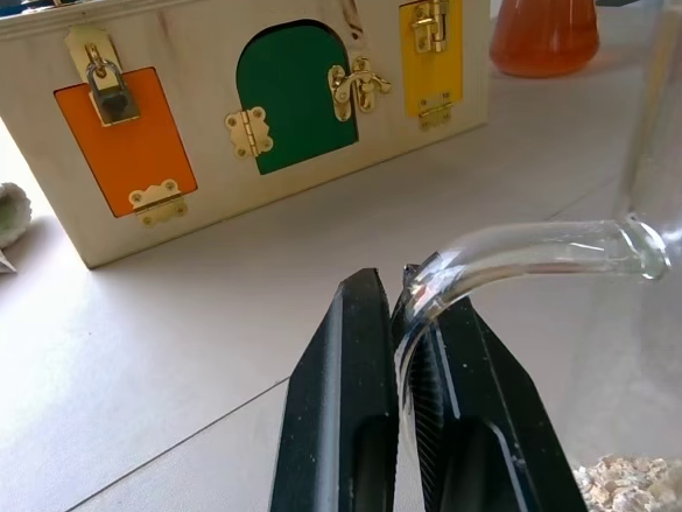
Of the point at (476,356) and the point at (206,84), the one with the larger depth is the point at (206,84).
From the lens, the point at (229,253) is about 0.253 m away.
The photo places the point at (15,201) at a depth of 0.308 m.
From the lens, the point at (476,330) is about 0.072 m away.
Measured from the camera, the point at (63,92) is 0.211 m away.
From the lens, the point at (25,88) is about 0.205 m away.
